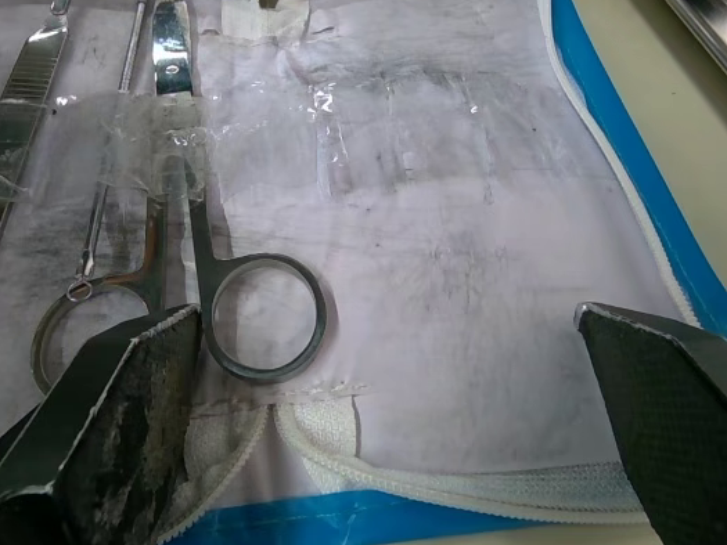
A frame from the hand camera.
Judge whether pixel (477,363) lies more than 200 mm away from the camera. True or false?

false

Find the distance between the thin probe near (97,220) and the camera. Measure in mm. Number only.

103

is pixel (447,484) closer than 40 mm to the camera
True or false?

false

